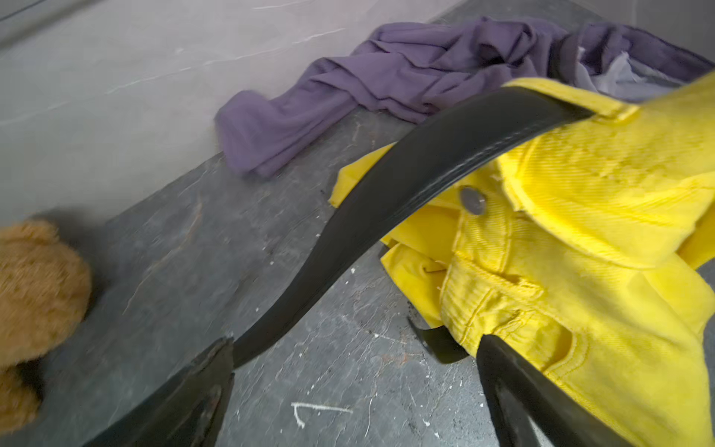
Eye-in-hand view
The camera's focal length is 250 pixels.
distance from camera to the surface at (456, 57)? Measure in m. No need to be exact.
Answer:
Approximately 0.41m.
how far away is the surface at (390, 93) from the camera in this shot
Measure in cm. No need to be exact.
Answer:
About 42cm.
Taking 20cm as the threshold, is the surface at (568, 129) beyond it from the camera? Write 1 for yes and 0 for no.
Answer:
0
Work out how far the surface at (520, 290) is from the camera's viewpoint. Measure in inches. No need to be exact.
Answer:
About 6in from the camera.
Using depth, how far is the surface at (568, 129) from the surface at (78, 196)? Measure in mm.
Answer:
560mm or so.
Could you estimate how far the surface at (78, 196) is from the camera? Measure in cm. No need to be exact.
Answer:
Looks like 37cm.
